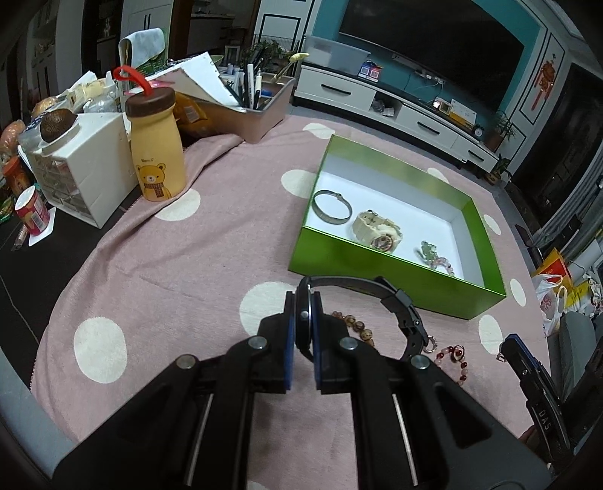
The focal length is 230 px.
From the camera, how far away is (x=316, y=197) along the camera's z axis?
0.331 metres

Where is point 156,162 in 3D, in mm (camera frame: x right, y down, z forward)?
(-171, -90, 224)

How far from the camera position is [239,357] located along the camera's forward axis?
0.070 meters

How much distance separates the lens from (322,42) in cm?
123.6

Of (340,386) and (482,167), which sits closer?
(340,386)

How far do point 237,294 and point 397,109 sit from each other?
6.398 feet

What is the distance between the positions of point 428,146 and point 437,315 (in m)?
1.988

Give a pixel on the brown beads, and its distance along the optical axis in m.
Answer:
(358,326), 0.219 m

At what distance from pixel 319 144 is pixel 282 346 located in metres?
0.428

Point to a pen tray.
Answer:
(256, 109)

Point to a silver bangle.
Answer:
(332, 207)

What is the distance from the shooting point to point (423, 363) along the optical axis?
0.062 meters

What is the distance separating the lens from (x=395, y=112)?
5.236ft

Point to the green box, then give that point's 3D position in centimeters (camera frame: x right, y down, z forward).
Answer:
(377, 264), at (7.1, 2.4, 20.7)

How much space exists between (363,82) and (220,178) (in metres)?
1.661

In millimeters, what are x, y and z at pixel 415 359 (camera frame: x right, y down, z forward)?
(39, 42, 65)

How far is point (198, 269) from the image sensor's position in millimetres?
225

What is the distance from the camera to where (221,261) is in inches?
9.36

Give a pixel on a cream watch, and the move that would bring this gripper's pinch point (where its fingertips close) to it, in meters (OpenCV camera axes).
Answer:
(377,230), offset (0.090, -0.045, 0.133)

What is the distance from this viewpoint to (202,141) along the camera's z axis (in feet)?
1.096

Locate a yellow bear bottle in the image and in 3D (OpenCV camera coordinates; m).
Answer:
[156, 151], at (-0.168, -0.101, 0.217)

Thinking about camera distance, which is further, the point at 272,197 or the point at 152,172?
the point at 272,197

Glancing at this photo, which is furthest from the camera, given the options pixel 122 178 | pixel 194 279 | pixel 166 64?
pixel 166 64
